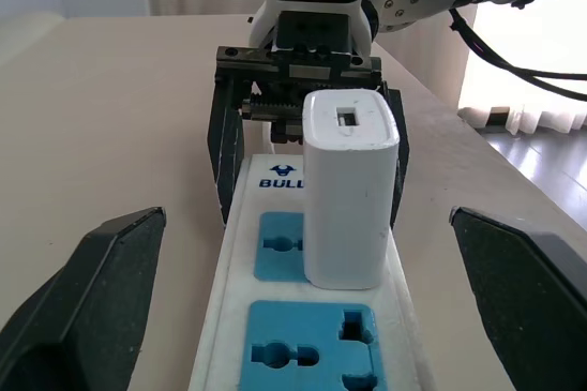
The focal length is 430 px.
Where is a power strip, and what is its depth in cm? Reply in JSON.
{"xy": [313, 361], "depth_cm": 11.3}
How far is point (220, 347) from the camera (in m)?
0.11
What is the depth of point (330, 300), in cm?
12.7
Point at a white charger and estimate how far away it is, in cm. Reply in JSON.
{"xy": [350, 190], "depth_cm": 11.2}
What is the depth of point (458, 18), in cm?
32.0
